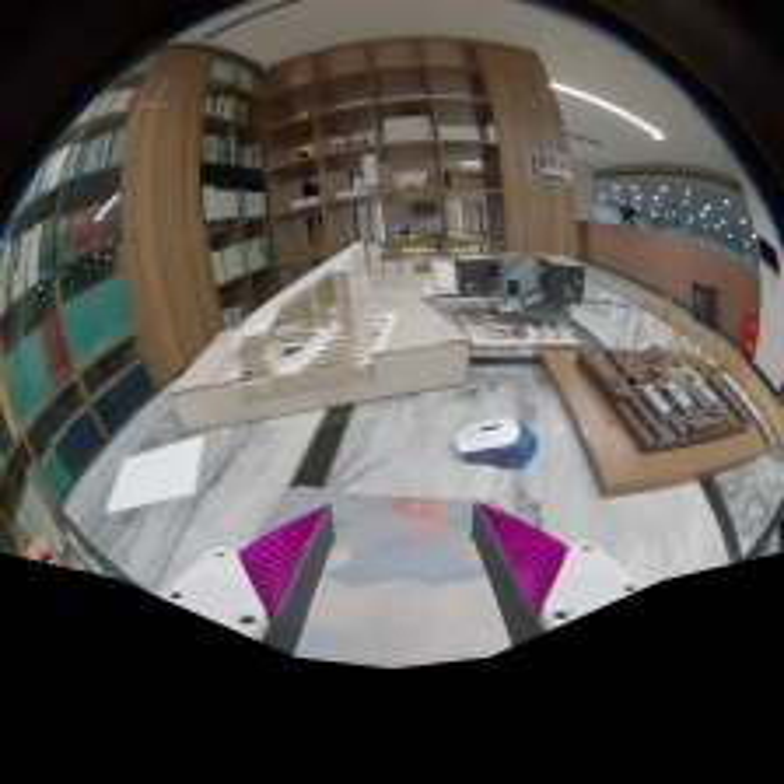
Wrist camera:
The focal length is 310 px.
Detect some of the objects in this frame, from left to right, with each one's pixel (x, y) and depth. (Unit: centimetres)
- white paper sheet: [173, 474], 37.5 cm
- wooden bookshelf: [236, 288], 221.7 cm
- white architectural model: [348, 330], 46.3 cm
- colorful mouse pad: [404, 582], 23.9 cm
- blue and white mouse: [488, 442], 36.6 cm

